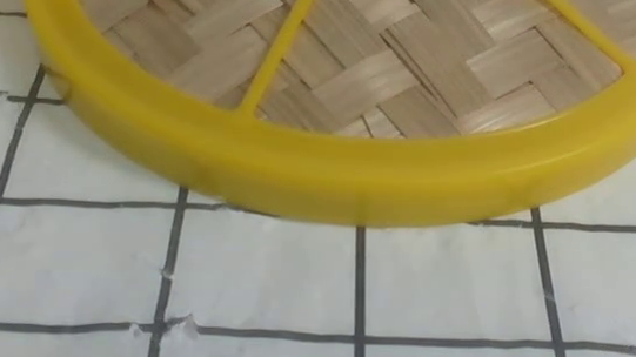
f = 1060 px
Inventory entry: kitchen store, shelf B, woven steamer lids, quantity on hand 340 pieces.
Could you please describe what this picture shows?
A round object with a glossy yellow plastic rim and thin yellow bars over a woven, wood-coloured centre rests on a white surface marked with dark grid lines.

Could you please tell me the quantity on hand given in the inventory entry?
340 pieces

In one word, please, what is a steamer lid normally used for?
Covering

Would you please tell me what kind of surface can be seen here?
It is a white surface with a grid of dark lines, slightly worn in places.

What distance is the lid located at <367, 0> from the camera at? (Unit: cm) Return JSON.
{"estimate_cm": 30.5}

